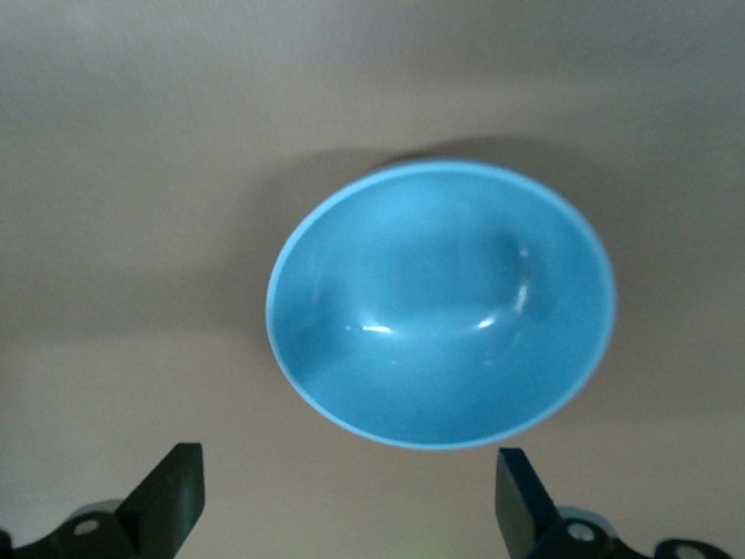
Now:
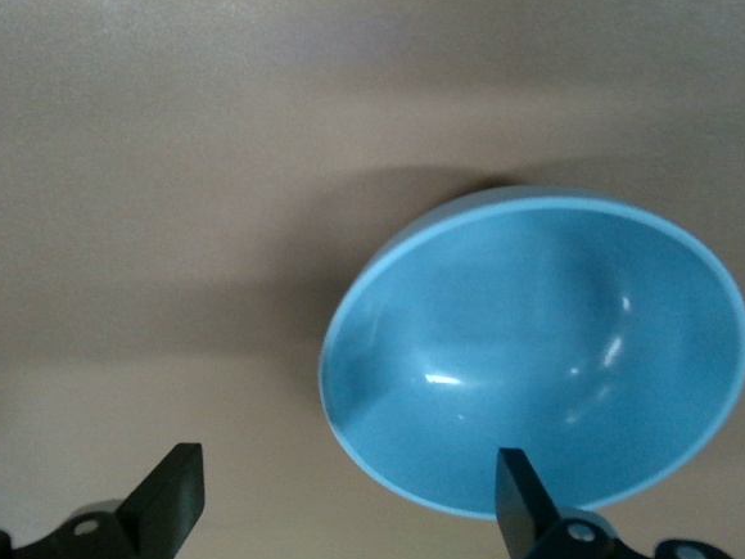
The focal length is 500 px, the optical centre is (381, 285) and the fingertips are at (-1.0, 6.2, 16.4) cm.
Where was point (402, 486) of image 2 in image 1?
[359, 426]
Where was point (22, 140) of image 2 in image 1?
[18, 139]
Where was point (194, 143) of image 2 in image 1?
[162, 137]
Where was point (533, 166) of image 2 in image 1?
[444, 144]
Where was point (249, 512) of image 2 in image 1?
[240, 476]
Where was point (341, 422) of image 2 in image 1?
[298, 376]
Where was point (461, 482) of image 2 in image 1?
[408, 421]
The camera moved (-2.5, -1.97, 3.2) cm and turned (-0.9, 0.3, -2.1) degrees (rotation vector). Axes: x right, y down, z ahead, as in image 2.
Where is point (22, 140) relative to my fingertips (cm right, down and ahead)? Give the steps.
Match in image 1: (18, 139)
Lens distortion: small
Without the rotation = (18, 139) rotated by (0.9, -0.3, 2.1) degrees = (18, 116)
Shift in y = 116 - 140 = -24 px
Pixels from centre = 116 - 285 = -169 px
Depth = (focal length * move down - pixels from centre * move ahead) / shift = (500 * (-1.97) - (-169) * 3.2) / (-24) = (-985 - (-540.8)) / (-24) = -444.2 / (-24) = 18.5 cm
Right of the camera ~ -13.5 cm
Down from the camera ~ -5.4 cm
From the fingertips = (right, down, depth) - fingertips = (-13.5, -5.4, 18.5) - (-1.0, 6.2, 16.4) = (-12.5, -11.6, 2.1) cm
Between the fingers? no
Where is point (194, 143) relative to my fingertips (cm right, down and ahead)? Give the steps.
Match in image 1: (162, 137)
Lens distortion: small
Without the rotation = (162, 137) rotated by (0.9, -0.3, 2.1) degrees = (164, 120)
Shift in x = 164 - 194 = -30 px
Pixels from centre = 164 - 381 = -217 px
Depth = (focal length * move right - pixels from centre * move ahead) / shift = (500 * (-2.5) - (-217) * 3.2) / (-30) = (-1250 - (-694.4)) / (-30) = -555.6 / (-30) = 18.5 cm
Right of the camera = (x - centre x) * depth / focal length = (194 - 381) * 18.5 / 500 = -6.9 cm
Down from the camera = (y - centre y) * depth / focal length = (143 - 285) * 18.5 / 500 = -5.3 cm
From the fingertips = (right, down, depth) - fingertips = (-6.9, -5.3, 18.5) - (-1.0, 6.2, 16.4) = (-5.9, -11.5, 2.1) cm
Between the fingers? no
